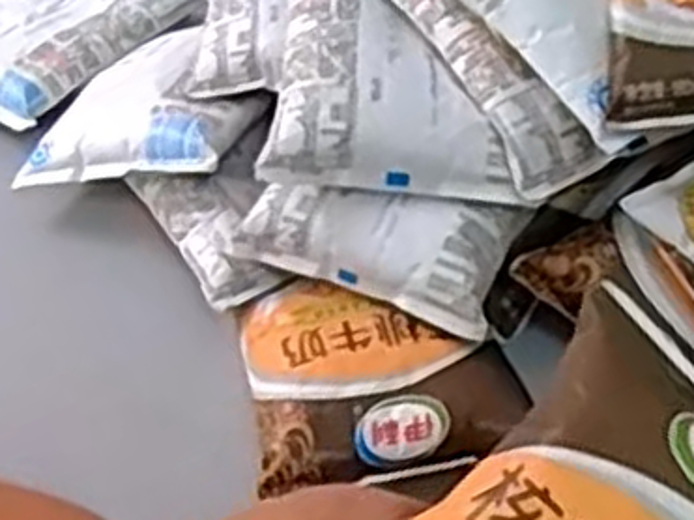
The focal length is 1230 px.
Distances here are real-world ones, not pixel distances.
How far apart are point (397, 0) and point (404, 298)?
11.3cm

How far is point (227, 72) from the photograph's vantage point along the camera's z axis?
1.622 ft

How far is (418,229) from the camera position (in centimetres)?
43.4

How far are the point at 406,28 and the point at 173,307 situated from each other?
13.8 centimetres

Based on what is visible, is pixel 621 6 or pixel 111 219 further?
pixel 111 219

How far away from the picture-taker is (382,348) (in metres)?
0.430

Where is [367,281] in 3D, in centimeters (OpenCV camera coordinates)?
(0.7, 0.7, 44.2)

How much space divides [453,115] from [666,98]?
6.9 centimetres

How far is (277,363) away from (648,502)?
201 millimetres

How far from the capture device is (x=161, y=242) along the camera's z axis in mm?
499

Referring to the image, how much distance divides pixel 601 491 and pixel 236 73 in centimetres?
28.2

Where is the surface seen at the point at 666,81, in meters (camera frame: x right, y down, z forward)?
(0.101, -0.058, 0.414)

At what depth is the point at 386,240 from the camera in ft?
1.424

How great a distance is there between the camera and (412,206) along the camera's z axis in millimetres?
437

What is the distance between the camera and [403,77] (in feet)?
1.465

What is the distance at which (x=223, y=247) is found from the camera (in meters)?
0.459

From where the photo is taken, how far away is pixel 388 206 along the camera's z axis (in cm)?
43.8

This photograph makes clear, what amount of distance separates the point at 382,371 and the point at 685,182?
0.395 feet

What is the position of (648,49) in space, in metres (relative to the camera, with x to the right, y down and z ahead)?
(0.096, -0.069, 0.418)
